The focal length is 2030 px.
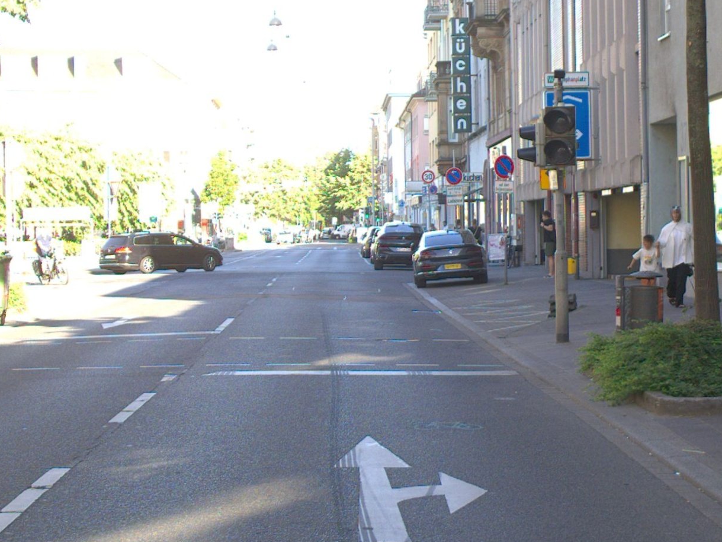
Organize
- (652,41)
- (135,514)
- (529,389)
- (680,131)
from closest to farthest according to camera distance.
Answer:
(135,514), (529,389), (680,131), (652,41)

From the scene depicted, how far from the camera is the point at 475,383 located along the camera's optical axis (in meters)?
19.8

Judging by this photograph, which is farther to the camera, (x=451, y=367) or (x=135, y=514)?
(x=451, y=367)

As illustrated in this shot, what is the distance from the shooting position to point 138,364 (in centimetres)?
2266

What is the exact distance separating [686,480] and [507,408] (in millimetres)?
4713

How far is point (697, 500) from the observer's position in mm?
11268

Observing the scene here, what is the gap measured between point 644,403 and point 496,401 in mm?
1559

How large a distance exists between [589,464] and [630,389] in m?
3.72

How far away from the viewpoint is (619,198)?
50.0m

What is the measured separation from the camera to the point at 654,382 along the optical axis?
16.1 meters

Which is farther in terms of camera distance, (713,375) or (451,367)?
(451,367)

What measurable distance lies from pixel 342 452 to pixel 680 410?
314 centimetres

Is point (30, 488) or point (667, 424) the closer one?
point (30, 488)

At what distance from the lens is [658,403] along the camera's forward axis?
640 inches

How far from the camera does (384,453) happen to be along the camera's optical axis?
13.5 meters

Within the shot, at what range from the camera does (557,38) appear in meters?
59.3

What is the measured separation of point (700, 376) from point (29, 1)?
970 inches

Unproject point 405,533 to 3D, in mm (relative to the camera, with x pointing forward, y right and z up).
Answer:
(9950, 217, -1278)

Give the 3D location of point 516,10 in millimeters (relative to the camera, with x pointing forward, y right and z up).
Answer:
(71565, 5489, 9138)

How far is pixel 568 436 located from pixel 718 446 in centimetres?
144

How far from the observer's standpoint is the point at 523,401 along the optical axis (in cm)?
1759

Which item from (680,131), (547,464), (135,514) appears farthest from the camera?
(680,131)

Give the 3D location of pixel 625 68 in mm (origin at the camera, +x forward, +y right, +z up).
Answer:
(44974, 5856, 4453)
